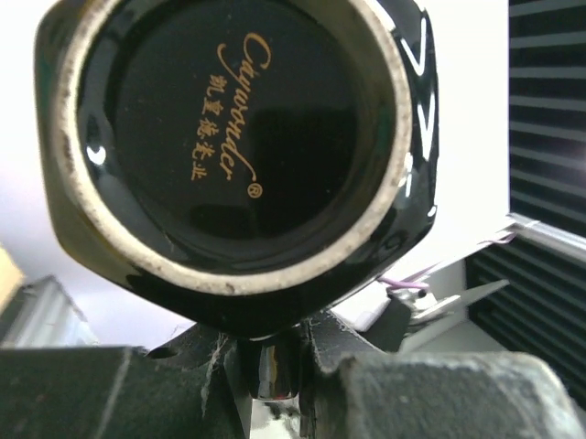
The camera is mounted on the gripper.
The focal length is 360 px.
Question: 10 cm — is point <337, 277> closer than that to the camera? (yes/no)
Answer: yes

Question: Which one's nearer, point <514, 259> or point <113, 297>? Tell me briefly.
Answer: Point <113, 297>, by the look of it.

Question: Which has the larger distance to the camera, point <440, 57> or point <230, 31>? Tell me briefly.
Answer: Point <440, 57>, I'd say.

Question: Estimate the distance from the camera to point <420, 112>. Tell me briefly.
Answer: Approximately 7.1 cm.

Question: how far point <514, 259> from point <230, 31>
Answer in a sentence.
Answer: It comes to 306.5 cm.

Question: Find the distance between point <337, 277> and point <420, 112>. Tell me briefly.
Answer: ~3.7 cm

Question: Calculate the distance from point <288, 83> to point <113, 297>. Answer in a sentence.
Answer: My estimate is 64.5 cm.

